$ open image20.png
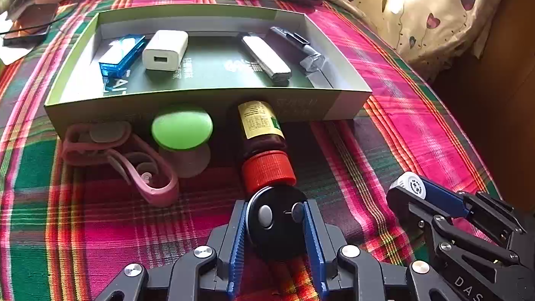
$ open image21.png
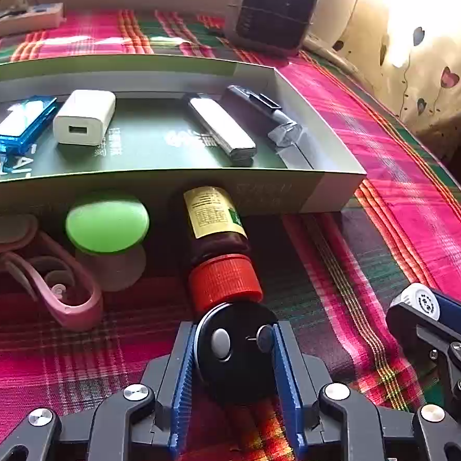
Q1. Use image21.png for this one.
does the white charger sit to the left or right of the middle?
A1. left

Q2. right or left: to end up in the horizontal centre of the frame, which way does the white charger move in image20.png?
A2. right

